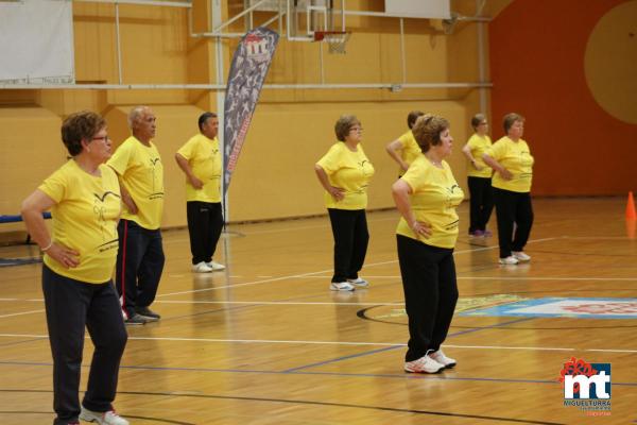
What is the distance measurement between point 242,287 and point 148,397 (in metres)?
5.76

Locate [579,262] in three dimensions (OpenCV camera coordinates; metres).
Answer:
(3.00, 0.58, 13.77)

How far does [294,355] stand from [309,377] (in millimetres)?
922

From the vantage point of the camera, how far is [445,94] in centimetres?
2691

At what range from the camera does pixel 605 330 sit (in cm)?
885

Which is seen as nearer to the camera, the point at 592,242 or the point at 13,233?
the point at 592,242

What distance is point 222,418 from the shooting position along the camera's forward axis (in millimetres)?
6551

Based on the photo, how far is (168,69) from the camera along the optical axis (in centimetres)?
2169

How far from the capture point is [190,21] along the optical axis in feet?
71.9

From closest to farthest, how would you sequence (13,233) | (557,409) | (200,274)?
(557,409), (200,274), (13,233)

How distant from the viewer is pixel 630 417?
19.8ft

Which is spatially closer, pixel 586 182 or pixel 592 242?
pixel 592 242

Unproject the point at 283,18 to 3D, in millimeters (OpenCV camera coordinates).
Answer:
(-671, -3769, 23234)

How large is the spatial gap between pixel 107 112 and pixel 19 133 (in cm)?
186

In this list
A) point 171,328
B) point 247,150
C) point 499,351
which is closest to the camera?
point 499,351

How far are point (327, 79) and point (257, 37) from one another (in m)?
4.97

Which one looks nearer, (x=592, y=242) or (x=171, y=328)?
(x=171, y=328)

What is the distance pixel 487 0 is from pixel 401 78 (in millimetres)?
3064

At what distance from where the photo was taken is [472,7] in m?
27.1

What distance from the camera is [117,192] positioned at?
6.46 metres

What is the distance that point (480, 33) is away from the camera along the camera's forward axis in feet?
89.0

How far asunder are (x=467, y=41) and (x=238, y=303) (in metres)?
16.7

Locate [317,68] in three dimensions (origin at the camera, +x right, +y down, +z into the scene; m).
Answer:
(-0.01, -2.91, 24.20)
